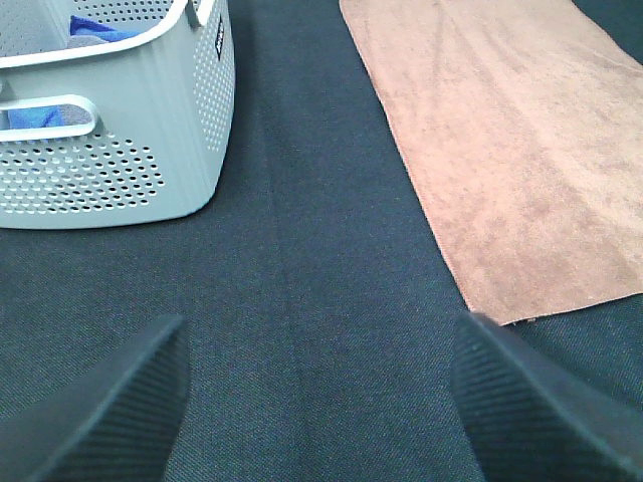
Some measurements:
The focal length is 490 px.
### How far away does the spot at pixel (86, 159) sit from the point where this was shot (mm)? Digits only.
397

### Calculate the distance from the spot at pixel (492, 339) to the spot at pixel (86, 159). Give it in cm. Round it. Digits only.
38

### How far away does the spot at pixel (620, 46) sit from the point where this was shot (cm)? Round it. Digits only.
63

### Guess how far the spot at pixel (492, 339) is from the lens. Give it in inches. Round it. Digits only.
4

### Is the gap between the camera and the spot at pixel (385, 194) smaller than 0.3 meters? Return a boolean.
False

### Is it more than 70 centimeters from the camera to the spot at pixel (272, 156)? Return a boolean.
False

